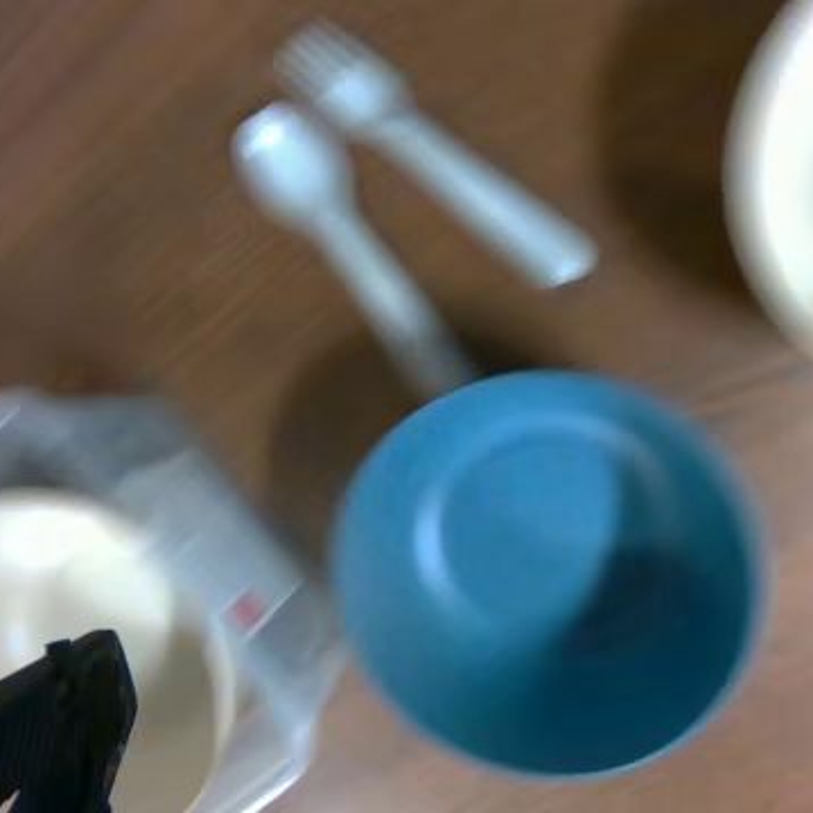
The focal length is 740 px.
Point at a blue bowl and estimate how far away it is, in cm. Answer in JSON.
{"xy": [552, 565], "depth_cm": 34.9}
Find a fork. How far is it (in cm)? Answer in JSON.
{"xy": [333, 71], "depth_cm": 32.5}
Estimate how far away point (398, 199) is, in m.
0.335
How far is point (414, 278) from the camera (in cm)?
34.0
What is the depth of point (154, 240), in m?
0.354
